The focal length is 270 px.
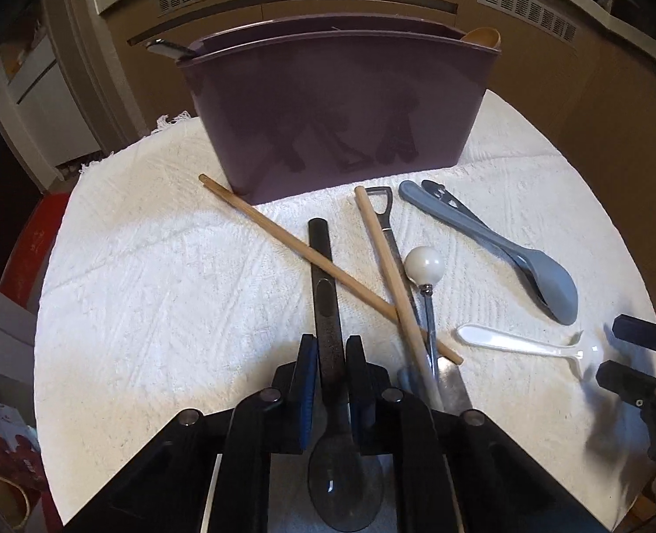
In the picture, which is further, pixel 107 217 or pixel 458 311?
pixel 107 217

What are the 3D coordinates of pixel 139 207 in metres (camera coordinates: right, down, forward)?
(-0.155, -0.049, 0.179)

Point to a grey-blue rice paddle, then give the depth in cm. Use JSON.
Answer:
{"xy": [554, 282], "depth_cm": 12.0}

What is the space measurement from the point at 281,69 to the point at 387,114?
0.066m

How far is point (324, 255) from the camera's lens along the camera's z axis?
14.9 cm

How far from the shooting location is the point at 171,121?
252mm

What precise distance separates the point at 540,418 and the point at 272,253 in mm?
186

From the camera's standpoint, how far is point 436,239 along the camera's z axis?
0.508 feet

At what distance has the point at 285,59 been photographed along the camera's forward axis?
0.093m

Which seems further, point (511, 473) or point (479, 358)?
point (479, 358)

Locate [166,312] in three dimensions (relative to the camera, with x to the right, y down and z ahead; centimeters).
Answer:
(-9.5, 2.6, 13.6)

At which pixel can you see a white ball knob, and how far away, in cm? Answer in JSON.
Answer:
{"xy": [424, 263], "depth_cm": 13.2}

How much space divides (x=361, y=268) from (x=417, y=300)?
0.035 m

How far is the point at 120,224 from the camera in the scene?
17.2 centimetres

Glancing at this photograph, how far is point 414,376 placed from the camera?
117 millimetres

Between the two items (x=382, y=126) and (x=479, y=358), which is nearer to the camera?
(x=479, y=358)

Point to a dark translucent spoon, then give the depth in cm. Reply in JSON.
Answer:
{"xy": [325, 283], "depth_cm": 14.0}

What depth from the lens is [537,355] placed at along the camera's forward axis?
0.383 feet

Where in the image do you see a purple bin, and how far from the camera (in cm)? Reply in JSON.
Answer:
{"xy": [334, 116], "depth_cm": 12.8}

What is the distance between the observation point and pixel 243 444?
5.6cm
